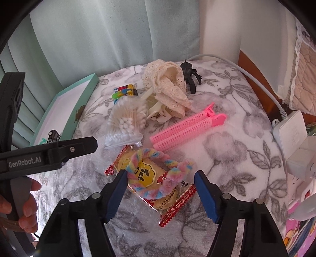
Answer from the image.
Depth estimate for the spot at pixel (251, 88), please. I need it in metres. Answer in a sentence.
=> The camera is separated from the spot at pixel (251, 88) by 0.194 metres.
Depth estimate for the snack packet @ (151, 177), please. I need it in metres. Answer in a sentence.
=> The camera is separated from the snack packet @ (151, 177) by 0.121 metres.
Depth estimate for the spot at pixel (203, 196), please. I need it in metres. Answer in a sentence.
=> The camera is separated from the spot at pixel (203, 196) by 0.085 metres.
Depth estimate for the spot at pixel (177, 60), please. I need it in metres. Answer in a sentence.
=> The camera is separated from the spot at pixel (177, 60) by 0.289 metres.
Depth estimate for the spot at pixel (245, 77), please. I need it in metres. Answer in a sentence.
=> The camera is separated from the spot at pixel (245, 77) by 0.218 metres.
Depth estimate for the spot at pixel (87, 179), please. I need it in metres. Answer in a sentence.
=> The camera is separated from the spot at pixel (87, 179) by 0.162 metres.
